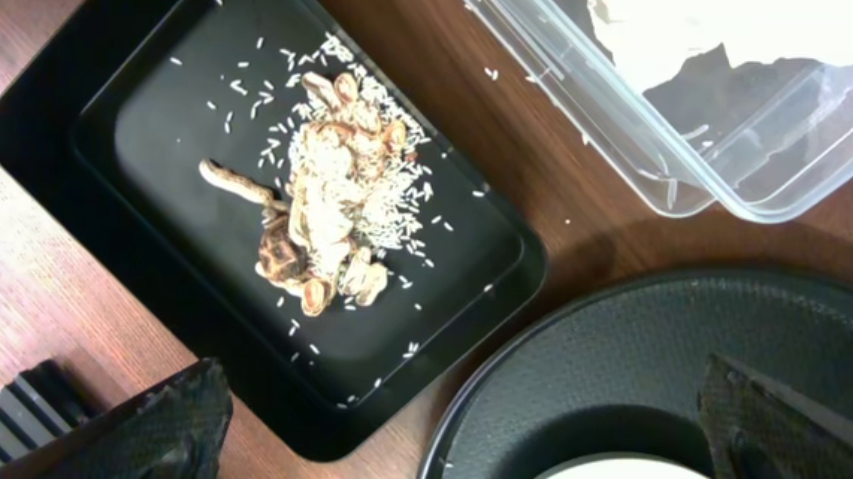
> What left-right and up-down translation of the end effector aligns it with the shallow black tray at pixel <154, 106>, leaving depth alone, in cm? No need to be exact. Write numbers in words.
left: nineteen centimetres; up: zero centimetres
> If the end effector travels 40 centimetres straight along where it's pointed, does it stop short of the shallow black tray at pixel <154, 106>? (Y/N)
N
